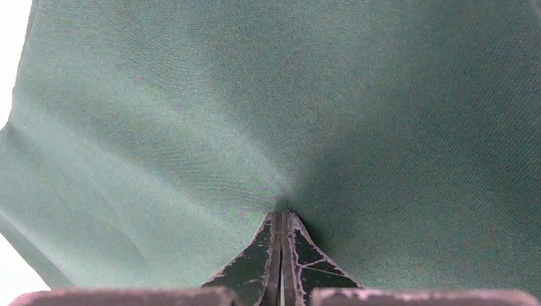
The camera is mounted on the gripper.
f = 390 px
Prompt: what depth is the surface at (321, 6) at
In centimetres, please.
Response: approx. 10.7 centimetres

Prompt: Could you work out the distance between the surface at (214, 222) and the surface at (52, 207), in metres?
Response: approx. 0.140 metres

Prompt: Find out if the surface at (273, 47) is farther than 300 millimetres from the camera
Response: no

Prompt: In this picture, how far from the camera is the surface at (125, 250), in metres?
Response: approx. 0.241 metres

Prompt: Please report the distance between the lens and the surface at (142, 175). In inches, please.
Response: approx. 7.4 inches

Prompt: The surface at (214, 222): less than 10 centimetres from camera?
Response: no

